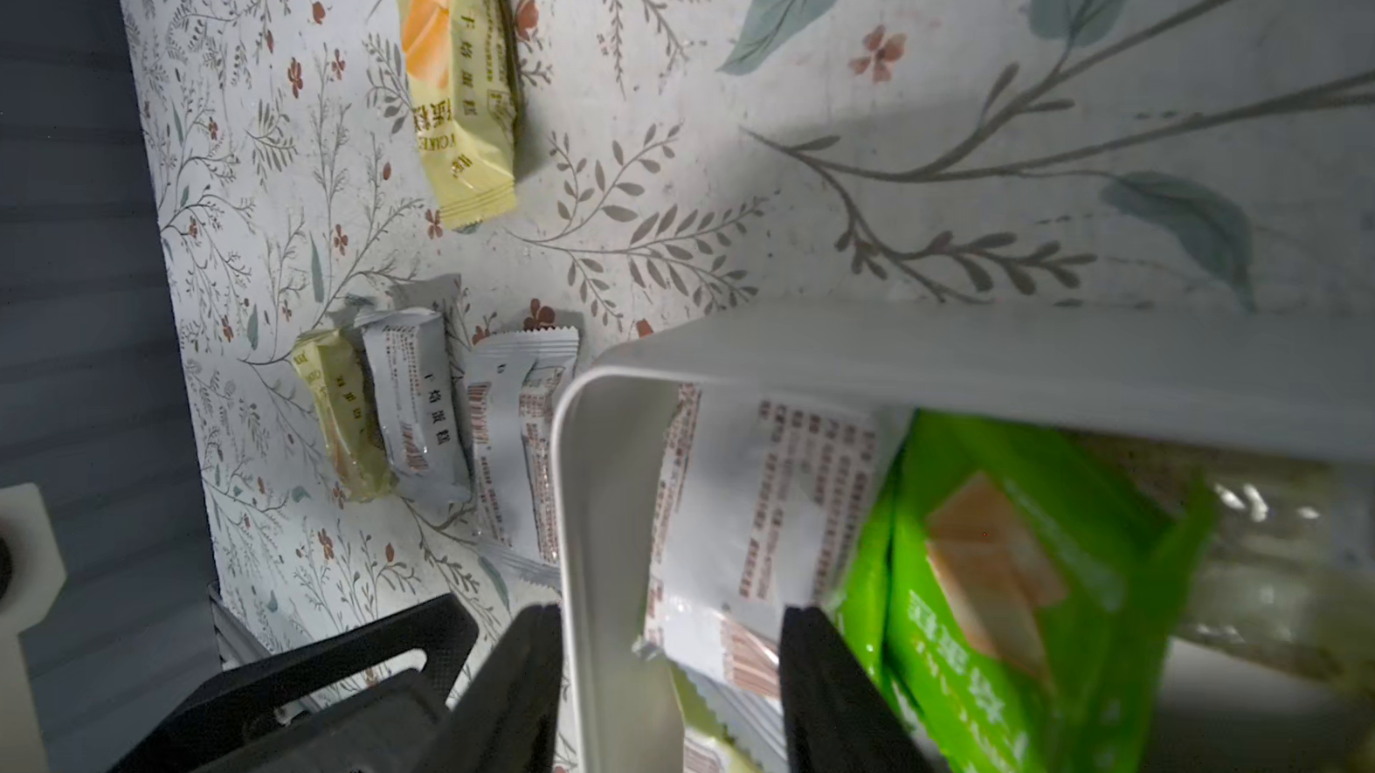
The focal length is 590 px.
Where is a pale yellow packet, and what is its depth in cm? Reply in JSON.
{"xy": [453, 4], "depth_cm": 17.5}
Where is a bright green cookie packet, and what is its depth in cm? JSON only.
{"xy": [1042, 565], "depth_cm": 8.0}
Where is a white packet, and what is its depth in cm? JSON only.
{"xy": [518, 369], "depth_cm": 19.4}
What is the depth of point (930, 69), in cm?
12.1
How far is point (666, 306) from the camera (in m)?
0.172
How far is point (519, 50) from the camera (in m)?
0.195
